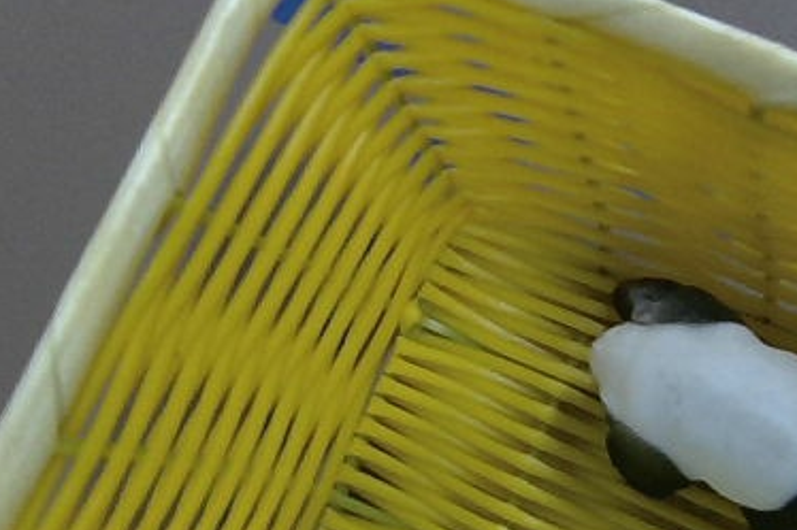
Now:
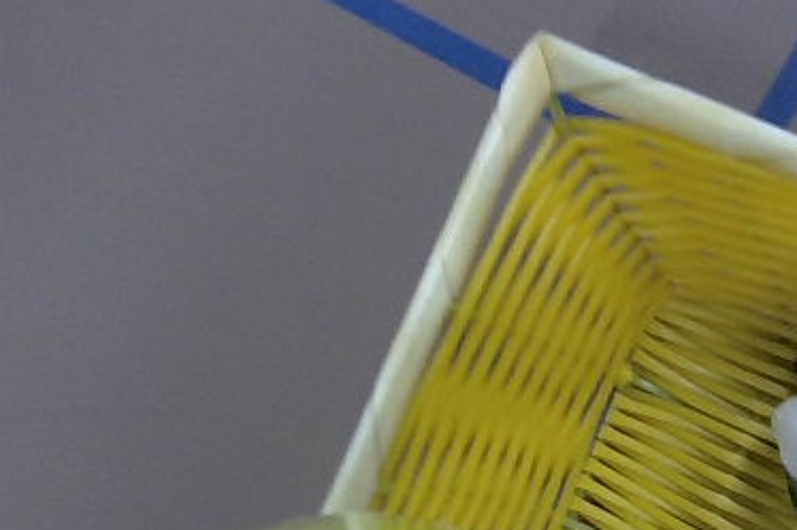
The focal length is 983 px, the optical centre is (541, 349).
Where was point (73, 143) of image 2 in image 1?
out of view
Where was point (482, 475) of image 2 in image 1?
[219, 433]
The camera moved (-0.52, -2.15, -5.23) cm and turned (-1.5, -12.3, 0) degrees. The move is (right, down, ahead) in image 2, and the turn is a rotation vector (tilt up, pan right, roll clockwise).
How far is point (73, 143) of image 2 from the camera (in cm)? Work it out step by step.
Match in image 1: out of view, so can't triangulate
Depth by eye: about 34.5 cm
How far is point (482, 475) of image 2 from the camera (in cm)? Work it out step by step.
Match in image 1: (219, 433)
Lens distortion: small
Corrected for the turn = (219, 433) rotated by (1.5, 12.3, 0) degrees = (441, 404)
Shift in y = 404 - 475 = -71 px
Pixels from centre = 404 - 349 = 55 px
Depth = (focal length * move down - pixels from centre * move ahead) / shift = (983 * (-2.15) - 55 * (-5.23)) / (-71) = (-2113.45 - (-287.65)) / (-71) = -1825.8 / (-71) = 25.7 cm
